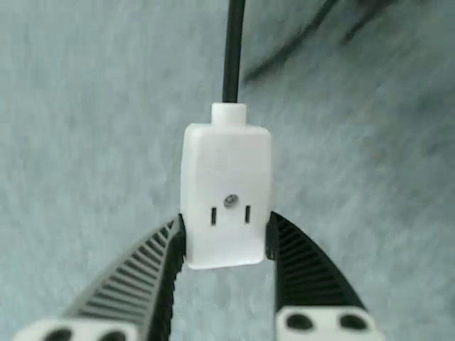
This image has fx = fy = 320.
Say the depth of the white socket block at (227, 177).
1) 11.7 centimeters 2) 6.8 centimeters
1)
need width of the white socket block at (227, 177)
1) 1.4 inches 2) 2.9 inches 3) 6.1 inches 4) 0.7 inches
1)
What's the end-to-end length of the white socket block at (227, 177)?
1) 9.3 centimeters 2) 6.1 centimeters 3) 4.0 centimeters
2)
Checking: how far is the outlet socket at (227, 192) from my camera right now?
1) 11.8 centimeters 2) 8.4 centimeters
1)
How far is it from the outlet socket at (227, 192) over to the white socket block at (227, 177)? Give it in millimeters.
6 millimeters
